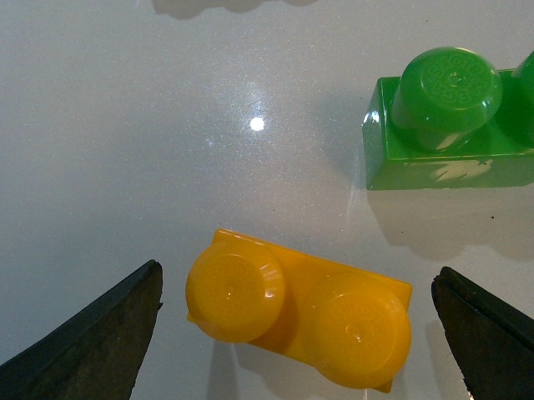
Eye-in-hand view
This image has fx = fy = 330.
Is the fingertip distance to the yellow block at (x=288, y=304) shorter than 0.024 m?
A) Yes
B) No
A
